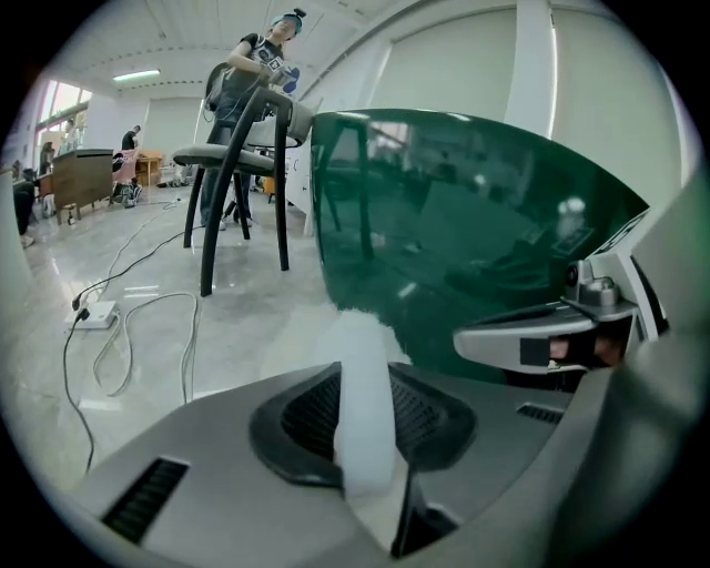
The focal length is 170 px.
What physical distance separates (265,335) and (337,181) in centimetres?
44.4

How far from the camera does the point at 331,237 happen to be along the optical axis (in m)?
0.47

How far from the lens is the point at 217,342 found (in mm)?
332

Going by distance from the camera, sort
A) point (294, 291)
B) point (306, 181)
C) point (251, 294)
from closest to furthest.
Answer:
point (251, 294) < point (294, 291) < point (306, 181)

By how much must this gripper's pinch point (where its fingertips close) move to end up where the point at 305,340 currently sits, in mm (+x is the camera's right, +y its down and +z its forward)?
(-143, 104, 321)

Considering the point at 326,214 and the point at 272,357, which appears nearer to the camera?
the point at 272,357

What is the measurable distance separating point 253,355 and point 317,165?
21.34 inches

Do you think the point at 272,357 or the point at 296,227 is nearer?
the point at 272,357

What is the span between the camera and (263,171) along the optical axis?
0.45 meters

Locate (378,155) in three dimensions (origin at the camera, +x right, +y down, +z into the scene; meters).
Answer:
(0.046, -0.251, 0.284)

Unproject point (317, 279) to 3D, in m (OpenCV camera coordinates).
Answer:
(-0.162, -0.014, 0.714)

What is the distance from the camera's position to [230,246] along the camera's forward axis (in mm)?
738

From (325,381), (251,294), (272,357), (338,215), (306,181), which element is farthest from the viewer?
(306,181)

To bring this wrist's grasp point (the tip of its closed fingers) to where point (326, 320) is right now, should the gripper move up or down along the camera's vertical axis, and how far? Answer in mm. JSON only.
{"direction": "down", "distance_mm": 66}

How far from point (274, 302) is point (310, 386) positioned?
513 millimetres

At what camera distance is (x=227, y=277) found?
1.780ft

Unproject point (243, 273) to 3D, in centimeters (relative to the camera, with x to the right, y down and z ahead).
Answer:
(-44.3, -3.5, 59.2)

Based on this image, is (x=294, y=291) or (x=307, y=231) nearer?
(x=294, y=291)

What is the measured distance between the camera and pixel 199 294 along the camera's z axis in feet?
1.40

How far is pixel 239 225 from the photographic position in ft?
3.32

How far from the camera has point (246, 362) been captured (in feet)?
1.06

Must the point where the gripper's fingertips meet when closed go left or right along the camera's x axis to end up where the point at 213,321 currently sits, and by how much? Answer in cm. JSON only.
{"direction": "left", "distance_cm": 39.8}

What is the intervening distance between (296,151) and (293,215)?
63.5 cm

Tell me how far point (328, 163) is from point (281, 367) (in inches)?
20.82

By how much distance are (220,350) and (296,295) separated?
1.001 feet

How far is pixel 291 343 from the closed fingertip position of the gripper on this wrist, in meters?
0.36

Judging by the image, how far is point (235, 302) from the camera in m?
0.46
